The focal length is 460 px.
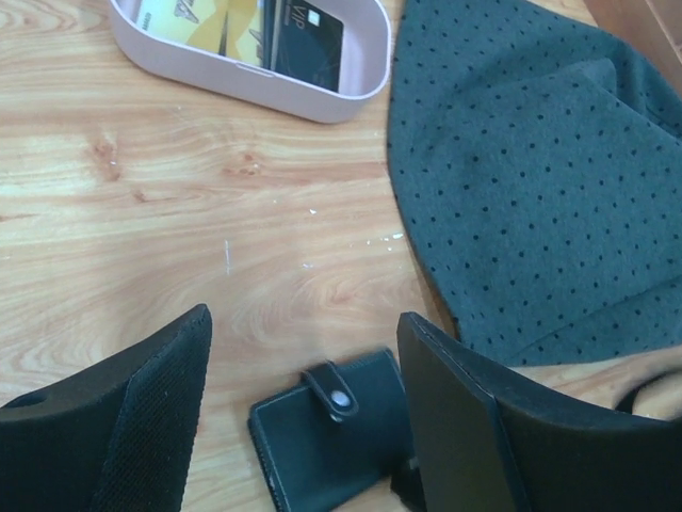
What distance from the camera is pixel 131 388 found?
0.270 feet

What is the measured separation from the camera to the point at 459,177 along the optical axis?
376mm

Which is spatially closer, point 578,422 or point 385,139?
point 578,422

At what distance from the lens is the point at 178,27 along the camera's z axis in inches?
11.85

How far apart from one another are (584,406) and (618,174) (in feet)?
1.24

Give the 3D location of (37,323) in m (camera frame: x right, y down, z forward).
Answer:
(-0.168, 0.037, 0.241)

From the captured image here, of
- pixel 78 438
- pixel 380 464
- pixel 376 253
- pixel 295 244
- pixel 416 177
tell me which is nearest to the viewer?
pixel 78 438

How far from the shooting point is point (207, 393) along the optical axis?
27.2 cm

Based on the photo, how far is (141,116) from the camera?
29.1 cm

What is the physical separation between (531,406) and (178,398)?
0.08 meters

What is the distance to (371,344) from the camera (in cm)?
32.6

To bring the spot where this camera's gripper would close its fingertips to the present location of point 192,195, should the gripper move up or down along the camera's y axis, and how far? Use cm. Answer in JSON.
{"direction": "up", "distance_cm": 5.9}

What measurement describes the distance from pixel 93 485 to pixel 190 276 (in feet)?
0.74

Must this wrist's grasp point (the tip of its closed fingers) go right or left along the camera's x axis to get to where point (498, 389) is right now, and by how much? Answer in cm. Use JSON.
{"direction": "right", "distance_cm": 4.0}

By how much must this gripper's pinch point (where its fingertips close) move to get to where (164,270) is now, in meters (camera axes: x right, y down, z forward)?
(-0.097, -0.011, 0.128)

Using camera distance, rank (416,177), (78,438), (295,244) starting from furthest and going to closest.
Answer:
(416,177) > (295,244) > (78,438)

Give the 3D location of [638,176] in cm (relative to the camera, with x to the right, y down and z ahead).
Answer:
(24.8, -6.6, 40.1)

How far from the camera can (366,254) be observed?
1.118 feet

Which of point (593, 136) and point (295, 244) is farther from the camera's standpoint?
point (593, 136)

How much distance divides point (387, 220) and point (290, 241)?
0.268 feet

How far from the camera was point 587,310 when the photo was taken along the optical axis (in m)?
0.39

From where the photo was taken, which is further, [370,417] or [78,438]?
[370,417]

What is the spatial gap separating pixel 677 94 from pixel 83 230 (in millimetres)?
563

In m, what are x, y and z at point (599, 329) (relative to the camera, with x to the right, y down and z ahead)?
(0.215, 0.061, 0.398)

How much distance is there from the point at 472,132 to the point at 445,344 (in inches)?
11.82

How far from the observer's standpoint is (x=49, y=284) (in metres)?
0.25

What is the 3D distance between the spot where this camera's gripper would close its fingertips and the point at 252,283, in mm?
157
